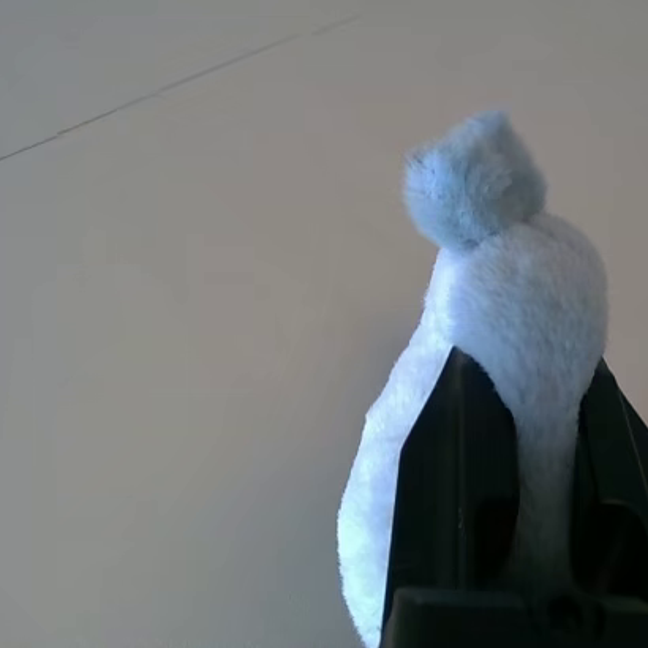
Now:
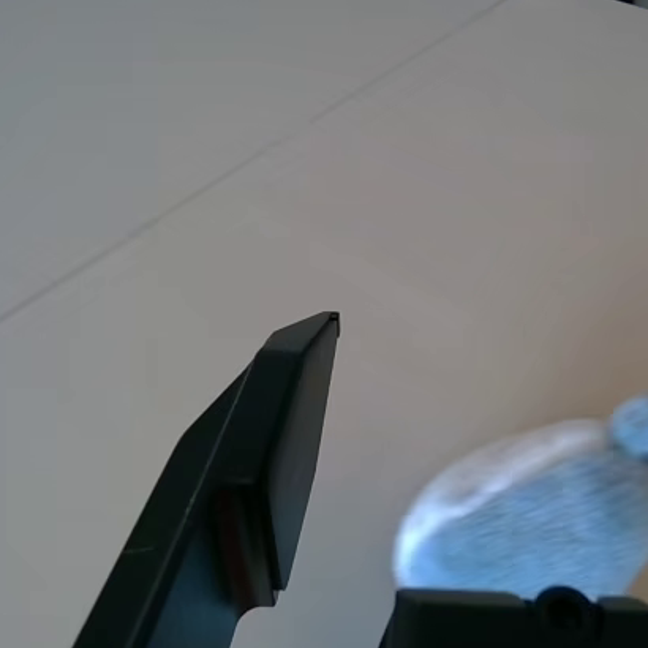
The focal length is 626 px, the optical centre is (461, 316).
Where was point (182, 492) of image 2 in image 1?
on the gripper
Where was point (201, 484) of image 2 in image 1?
on the gripper
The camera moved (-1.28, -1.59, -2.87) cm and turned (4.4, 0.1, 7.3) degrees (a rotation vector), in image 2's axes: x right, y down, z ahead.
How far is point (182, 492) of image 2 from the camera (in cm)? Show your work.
Match in image 1: it moves with the camera, so can't triangulate
Depth ≈ 7.5 cm
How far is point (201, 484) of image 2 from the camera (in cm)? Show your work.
Match in image 1: it moves with the camera, so can't triangulate
Depth ≈ 7.6 cm
